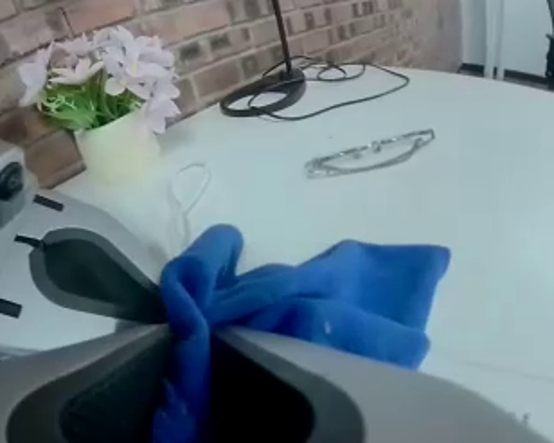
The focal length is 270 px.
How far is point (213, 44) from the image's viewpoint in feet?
1.48

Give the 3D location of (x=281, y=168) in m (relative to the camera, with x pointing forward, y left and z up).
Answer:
(0.288, -0.006, 0.056)

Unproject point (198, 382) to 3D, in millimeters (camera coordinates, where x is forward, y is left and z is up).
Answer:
(99, 28, -66)

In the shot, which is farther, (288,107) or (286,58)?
(286,58)

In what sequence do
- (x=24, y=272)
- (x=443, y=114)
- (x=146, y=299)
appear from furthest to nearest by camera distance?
(x=443, y=114)
(x=146, y=299)
(x=24, y=272)

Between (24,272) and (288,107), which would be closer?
(24,272)

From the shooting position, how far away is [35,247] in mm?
91

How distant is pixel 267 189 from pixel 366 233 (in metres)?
0.10

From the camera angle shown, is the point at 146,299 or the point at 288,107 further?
the point at 288,107

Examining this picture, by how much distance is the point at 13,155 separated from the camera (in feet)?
0.24

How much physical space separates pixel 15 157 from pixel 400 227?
0.24 metres

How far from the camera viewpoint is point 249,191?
0.26 meters

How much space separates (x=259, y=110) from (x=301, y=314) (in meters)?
0.36

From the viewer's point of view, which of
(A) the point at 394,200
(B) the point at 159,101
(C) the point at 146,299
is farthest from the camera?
(B) the point at 159,101

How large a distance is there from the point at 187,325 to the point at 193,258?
0.03 meters

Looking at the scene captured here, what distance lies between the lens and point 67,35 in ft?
0.82

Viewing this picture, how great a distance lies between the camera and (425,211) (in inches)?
8.53

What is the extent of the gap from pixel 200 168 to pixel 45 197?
207mm

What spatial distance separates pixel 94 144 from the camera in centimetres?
27.6

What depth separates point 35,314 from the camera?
7.6cm

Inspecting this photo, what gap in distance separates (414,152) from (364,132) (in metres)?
0.07

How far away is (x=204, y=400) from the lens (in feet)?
0.33

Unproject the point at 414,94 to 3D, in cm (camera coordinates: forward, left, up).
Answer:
(40.7, -23.0, 19.2)
